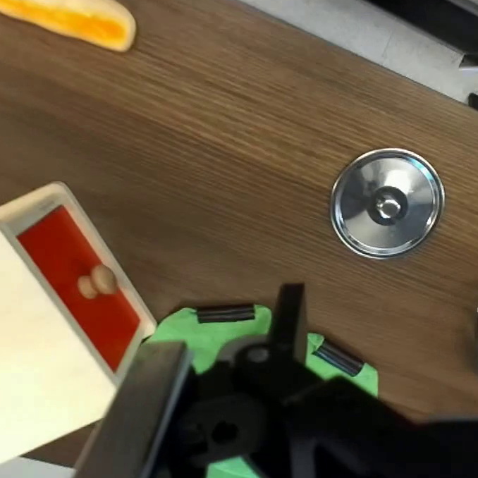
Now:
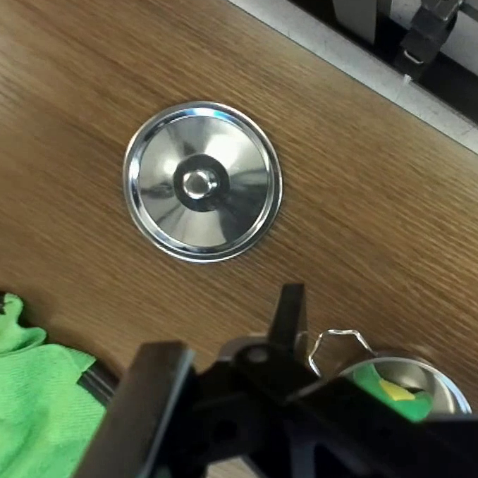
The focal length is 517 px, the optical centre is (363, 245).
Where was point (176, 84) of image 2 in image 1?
[362, 138]
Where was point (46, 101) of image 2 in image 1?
[266, 166]
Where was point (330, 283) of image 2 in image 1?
out of view
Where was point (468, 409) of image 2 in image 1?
out of view
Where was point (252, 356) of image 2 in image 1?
on the gripper
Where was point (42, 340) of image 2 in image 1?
hidden
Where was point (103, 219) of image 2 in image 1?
[317, 241]
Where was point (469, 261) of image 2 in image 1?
out of view
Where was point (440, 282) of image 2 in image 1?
out of view
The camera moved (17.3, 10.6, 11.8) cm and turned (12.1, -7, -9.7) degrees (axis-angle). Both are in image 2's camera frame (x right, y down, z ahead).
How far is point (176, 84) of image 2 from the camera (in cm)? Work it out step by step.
Match in image 1: (362, 138)
Lens distortion: small
Corrected for the turn = (362, 138) rotated by (-12.1, 7, 9.7) degrees = (433, 255)
Parallax in x = 433 - 176 = 257 px
Pixels from centre = 433 - 363 = 70 px
Depth = (focal length * move right - pixels from centre * move ahead) / parallax = (517 * 17.3 - 70 * 11.8) / 257 = (8944.1 - 826) / 257 = 8118.1 / 257 = 31.6 cm
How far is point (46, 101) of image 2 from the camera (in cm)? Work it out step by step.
Match in image 1: (266, 166)
Lens distortion: small
Corrected for the turn = (266, 166) rotated by (-12.1, 7, 9.7) degrees = (336, 266)
Parallax in x = 336 - 46 = 290 px
Pixels from centre = 336 - 363 = -27 px
Depth = (focal length * move right - pixels from centre * move ahead) / parallax = (517 * 17.3 - (-27) * 11.8) / 290 = (8944.1 - (-318.6)) / 290 = 9262.7 / 290 = 31.9 cm
